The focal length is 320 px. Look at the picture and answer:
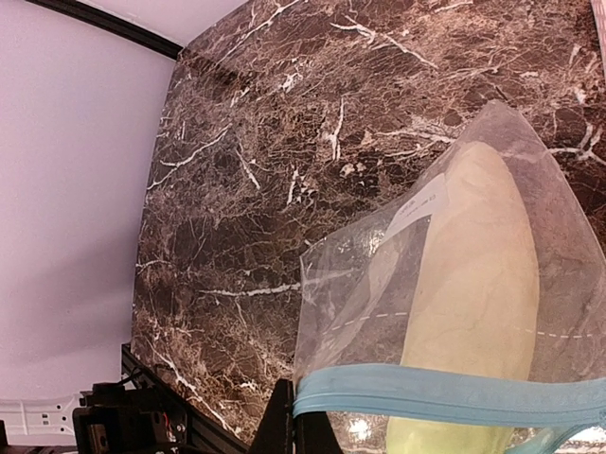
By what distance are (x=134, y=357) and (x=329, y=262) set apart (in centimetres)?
51.1

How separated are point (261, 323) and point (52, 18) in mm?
773

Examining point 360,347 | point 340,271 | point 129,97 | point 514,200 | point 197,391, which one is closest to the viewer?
point 514,200

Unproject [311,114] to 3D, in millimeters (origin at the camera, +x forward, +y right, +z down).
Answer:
(349, 20, -126)

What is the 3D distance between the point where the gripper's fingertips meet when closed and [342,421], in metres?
0.21

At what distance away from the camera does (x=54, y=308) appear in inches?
20.35

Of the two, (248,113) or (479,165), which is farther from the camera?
(248,113)

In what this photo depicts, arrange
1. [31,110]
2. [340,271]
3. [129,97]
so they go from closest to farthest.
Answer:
[340,271] < [31,110] < [129,97]

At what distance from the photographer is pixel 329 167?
1.053 feet

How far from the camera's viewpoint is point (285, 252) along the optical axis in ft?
1.13

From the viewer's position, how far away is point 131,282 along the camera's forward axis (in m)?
0.65

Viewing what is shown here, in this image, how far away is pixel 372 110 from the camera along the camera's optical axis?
0.972 feet

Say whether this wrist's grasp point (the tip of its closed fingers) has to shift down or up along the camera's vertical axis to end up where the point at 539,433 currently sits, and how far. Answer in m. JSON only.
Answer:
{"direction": "down", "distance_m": 0.086}

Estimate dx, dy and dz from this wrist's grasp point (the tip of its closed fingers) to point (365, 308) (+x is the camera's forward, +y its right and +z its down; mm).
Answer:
(176, 60, 18)

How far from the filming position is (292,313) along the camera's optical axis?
1.067 feet

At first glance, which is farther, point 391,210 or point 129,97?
point 129,97

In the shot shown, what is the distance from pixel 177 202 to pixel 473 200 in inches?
18.11

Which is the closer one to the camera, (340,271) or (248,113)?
(340,271)

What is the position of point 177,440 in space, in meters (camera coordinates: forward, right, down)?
(0.422, -0.188, 0.343)

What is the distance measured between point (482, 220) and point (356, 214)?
129 millimetres

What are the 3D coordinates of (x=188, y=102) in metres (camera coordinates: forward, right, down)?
(0.568, -0.202, -0.239)

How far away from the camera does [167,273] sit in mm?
515

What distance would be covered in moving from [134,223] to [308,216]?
493 mm

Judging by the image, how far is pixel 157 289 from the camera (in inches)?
20.97

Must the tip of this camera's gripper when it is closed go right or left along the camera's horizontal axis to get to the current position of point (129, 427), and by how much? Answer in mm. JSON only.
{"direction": "left", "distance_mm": 97}

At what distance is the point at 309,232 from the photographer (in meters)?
0.33

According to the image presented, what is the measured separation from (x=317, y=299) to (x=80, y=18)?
30.73 inches
